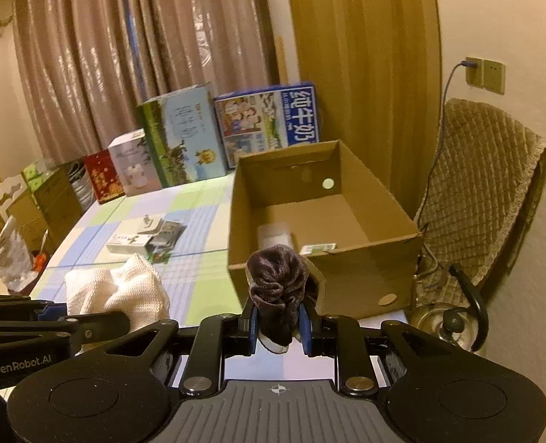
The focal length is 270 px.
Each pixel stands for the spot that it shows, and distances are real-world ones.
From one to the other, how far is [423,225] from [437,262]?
15.7 cm

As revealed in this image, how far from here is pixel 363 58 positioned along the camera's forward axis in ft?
2.336

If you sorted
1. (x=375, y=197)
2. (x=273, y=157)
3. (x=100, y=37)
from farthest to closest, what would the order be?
(x=100, y=37) → (x=273, y=157) → (x=375, y=197)

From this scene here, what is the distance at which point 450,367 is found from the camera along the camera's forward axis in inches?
2.10

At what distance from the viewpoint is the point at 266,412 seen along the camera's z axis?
0.047 meters

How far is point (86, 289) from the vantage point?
0.152m

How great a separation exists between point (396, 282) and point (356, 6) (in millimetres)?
790

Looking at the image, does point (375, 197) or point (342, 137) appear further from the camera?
point (342, 137)

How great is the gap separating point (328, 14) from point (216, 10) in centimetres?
95.9

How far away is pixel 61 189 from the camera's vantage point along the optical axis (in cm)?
122.1

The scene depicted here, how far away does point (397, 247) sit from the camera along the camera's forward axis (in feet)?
0.900

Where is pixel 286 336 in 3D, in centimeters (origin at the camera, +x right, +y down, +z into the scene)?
(0.6, 5.4, 12.3)

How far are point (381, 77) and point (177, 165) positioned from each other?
2.239 ft

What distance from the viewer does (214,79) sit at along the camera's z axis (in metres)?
1.407

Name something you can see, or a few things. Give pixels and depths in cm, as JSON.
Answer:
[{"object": "dark purple velvet scrunchie", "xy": [277, 285], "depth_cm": 13.0}, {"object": "white cloth", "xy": [120, 289], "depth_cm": 16.8}, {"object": "steel kettle", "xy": [444, 322], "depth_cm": 41.0}]

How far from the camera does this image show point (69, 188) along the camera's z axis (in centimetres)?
131.1

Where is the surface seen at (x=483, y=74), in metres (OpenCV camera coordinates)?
(0.582, -0.426, 0.522)
